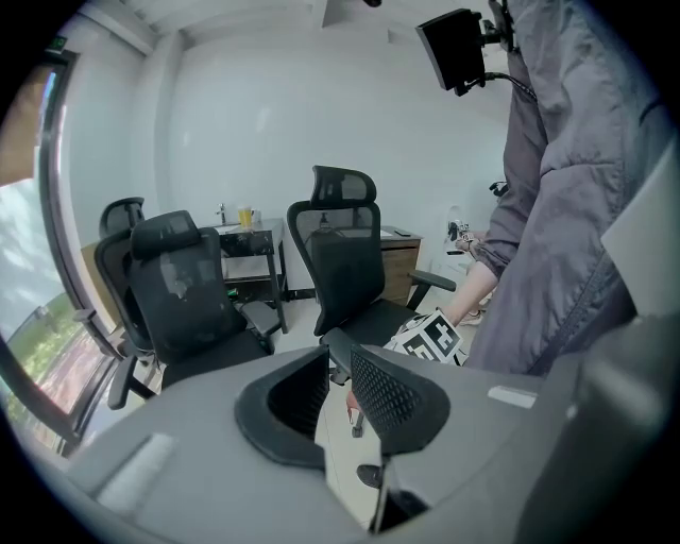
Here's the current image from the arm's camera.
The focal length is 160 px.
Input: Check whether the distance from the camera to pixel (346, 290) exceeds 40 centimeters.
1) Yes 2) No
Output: 1
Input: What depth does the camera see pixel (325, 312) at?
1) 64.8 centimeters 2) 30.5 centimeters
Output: 1
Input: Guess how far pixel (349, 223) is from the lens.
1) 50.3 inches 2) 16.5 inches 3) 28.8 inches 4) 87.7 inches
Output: 3
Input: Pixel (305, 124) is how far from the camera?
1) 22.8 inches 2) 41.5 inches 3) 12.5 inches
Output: 2
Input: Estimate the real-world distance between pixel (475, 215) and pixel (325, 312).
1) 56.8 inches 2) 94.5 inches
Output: 2
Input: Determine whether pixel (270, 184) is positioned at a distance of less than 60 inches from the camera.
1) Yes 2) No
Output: 1
